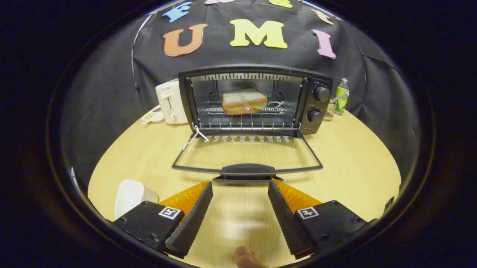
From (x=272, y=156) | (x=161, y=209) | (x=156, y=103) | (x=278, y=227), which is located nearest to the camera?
(x=161, y=209)

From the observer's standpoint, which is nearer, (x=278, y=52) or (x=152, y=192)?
(x=152, y=192)

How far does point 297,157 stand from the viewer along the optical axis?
0.252 meters

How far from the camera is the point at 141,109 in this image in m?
0.660

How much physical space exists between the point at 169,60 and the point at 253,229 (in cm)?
91.1

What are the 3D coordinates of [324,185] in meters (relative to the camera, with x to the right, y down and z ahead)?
(0.163, 0.104, 0.181)

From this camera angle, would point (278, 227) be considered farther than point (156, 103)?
No

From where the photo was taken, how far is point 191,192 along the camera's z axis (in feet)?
0.368

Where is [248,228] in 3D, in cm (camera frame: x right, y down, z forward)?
(1.1, 14.9, 13.1)

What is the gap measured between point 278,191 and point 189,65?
0.771 meters

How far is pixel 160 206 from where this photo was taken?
66 mm

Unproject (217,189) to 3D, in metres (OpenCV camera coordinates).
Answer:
(-0.041, 0.101, 0.194)

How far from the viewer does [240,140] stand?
12.13 inches

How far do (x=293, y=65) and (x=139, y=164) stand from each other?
85.0 centimetres

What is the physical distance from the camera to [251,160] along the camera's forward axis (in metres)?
0.250

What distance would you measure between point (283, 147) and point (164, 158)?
0.293 metres

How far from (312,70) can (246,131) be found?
25.85 inches

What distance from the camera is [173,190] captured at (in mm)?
184

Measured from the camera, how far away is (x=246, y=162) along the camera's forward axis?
0.246m

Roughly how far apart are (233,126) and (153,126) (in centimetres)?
34.4

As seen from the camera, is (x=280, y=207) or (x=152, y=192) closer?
(x=280, y=207)

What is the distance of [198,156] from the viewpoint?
260 mm

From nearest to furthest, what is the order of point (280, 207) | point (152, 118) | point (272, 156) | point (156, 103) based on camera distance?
point (280, 207)
point (272, 156)
point (152, 118)
point (156, 103)
